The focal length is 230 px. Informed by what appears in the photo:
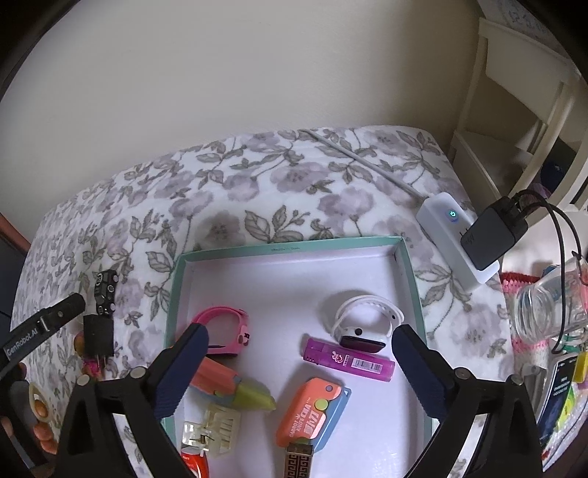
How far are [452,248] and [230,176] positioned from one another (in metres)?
0.30

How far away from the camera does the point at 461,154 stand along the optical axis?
32.6cm

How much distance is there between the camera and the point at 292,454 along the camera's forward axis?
0.396ft

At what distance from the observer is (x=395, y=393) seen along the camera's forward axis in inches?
6.42

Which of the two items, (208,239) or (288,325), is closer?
(288,325)

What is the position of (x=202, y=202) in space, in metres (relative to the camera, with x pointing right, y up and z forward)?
(-0.135, 0.079, 0.290)

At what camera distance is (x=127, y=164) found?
38.3 centimetres

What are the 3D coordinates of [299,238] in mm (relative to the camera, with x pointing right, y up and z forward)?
(1, 23, 249)

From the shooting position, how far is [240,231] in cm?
26.1

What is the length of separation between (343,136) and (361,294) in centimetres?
26.3

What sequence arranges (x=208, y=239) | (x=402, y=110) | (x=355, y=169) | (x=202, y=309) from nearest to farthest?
(x=202, y=309)
(x=208, y=239)
(x=355, y=169)
(x=402, y=110)

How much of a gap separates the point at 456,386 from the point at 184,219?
1.068 ft

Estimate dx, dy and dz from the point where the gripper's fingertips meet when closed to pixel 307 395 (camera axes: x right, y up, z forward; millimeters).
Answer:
(6, -70, 24)

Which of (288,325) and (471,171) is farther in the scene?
(471,171)

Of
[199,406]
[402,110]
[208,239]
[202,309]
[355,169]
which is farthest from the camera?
[402,110]

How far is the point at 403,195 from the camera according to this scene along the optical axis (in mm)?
264

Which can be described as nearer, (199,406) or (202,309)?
(199,406)

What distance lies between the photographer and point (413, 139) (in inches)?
12.46

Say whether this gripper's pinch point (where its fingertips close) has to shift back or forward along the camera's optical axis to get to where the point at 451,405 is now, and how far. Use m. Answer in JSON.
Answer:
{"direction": "back", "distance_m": 0.078}

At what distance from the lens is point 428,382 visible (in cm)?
6.7

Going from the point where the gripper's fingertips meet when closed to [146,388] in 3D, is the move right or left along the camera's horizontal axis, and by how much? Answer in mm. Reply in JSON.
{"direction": "left", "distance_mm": 54}

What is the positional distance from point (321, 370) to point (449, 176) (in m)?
0.32

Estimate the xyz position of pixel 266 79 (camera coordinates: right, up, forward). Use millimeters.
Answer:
(-52, 296, 285)

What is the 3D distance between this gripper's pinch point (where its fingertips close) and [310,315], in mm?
79

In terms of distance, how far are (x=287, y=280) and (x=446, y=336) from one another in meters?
0.17

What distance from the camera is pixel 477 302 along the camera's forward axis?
0.19 meters

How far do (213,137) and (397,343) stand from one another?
0.43 m
